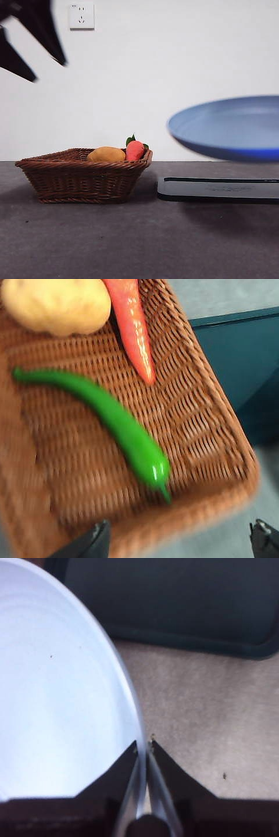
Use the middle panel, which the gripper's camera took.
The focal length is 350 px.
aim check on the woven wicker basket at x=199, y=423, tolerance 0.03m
Yes

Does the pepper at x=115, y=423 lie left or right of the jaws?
Left

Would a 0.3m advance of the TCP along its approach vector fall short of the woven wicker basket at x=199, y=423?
No

